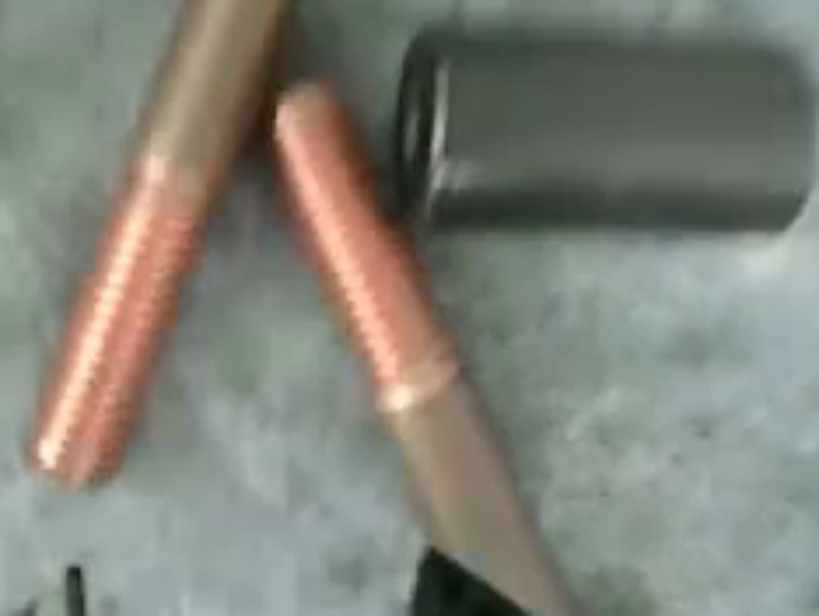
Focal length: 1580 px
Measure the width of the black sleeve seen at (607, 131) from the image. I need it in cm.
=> 1.7 cm
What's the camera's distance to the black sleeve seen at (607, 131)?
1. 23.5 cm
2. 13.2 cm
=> 2
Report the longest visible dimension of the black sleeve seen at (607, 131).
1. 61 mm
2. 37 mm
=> 2
